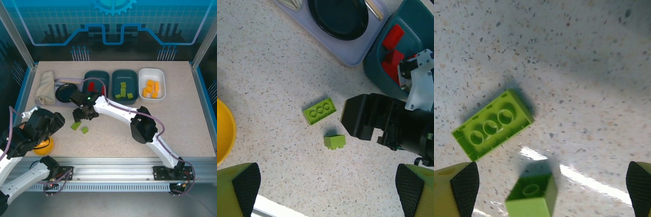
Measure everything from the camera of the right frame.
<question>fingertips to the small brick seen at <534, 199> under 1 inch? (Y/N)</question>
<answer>N</answer>
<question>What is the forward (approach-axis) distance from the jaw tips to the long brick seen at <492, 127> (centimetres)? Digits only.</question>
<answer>6.2</answer>
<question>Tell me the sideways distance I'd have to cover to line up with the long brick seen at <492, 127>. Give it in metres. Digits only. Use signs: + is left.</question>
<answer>0.048</answer>
